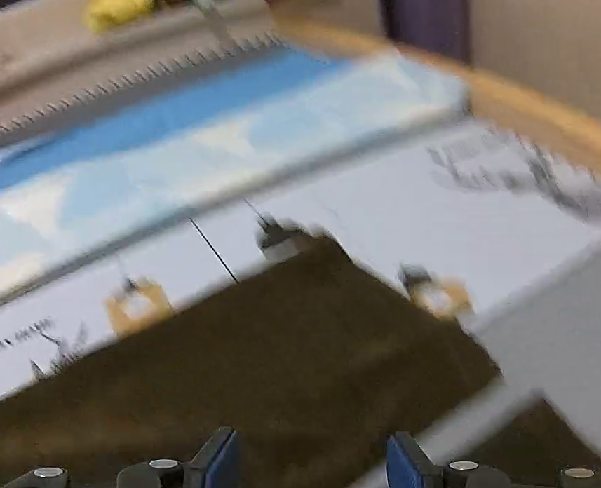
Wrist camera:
Taking depth into account, the spot at 519,131 and the spot at 554,346 are 38 cm apart.
The distance from the camera to the spot at 530,72 exceeds that to the spot at 386,209 by 51 cm.
Of the two, the spot at 76,103 and the spot at 554,346, the farther is the spot at 76,103.
The distance from the camera to the spot at 354,236 is 53 cm.
From the lens, the spot at 80,339 is about 46 cm away.
The photo places the spot at 519,131 at a depth of 66 cm.
The direct distance between the spot at 354,236 and the spot at 80,339 works out to 29 cm.
